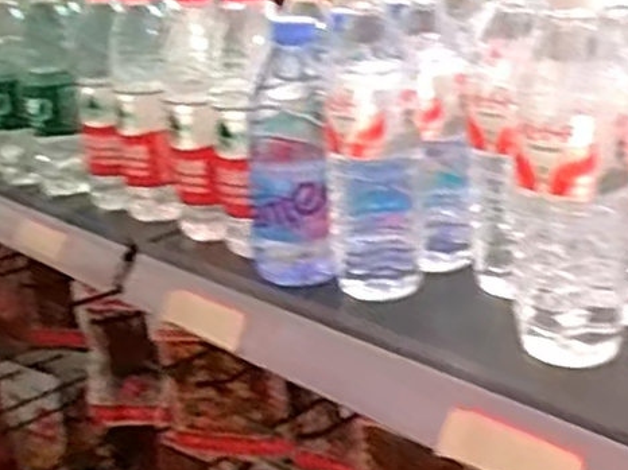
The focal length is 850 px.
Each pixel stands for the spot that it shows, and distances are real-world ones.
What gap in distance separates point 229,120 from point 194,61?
5.8 cm

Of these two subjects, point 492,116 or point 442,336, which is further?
point 442,336

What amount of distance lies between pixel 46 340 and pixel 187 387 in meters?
0.47

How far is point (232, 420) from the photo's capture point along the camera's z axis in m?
1.07

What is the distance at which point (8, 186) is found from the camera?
1.00 metres

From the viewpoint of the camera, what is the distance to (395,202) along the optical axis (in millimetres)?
599

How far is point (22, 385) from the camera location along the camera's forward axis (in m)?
1.55

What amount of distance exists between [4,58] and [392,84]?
1.870 ft

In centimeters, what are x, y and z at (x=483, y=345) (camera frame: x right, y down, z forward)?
(11.8, 7.7, 59.2)

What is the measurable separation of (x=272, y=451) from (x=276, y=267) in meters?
0.47

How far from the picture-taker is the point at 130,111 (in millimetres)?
794

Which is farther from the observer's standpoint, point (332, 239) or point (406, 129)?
point (332, 239)

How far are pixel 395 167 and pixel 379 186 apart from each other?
0.058ft

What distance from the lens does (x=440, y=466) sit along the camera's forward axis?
778 mm

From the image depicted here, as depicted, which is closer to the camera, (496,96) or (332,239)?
(496,96)

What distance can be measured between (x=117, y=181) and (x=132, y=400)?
433 millimetres

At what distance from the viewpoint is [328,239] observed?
63.6 cm

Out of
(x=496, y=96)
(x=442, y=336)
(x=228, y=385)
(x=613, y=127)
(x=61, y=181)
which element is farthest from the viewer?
(x=228, y=385)

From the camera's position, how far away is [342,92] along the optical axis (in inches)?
22.28

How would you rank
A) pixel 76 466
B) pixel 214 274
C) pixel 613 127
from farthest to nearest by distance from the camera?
pixel 76 466
pixel 214 274
pixel 613 127

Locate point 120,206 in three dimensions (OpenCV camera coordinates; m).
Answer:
(-0.189, -0.029, 0.859)

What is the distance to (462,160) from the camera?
0.61 metres

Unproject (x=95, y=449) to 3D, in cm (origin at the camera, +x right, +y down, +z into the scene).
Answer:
(-37.9, 37.1, 156.1)
